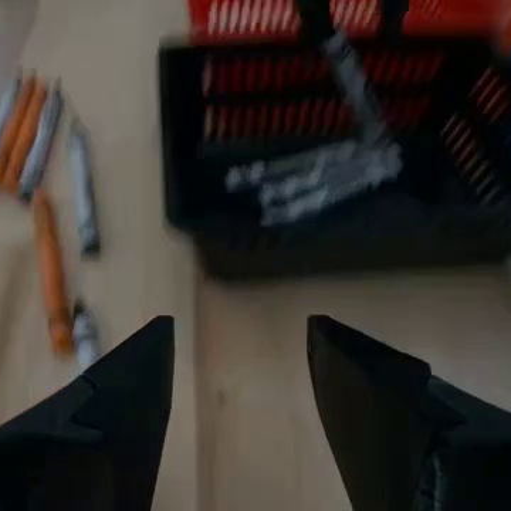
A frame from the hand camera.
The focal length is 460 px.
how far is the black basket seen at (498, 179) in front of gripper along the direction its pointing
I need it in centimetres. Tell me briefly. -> 11 centimeters along the approach axis.
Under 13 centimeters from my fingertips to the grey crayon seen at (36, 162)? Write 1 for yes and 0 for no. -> 0
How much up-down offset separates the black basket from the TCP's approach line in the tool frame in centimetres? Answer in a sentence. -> Jog 2 centimeters up.
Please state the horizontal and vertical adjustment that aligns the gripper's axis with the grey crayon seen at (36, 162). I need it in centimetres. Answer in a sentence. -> Shift 10 centimeters left and 2 centimeters up.
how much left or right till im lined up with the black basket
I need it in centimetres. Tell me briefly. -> From here, 12 centimeters right.
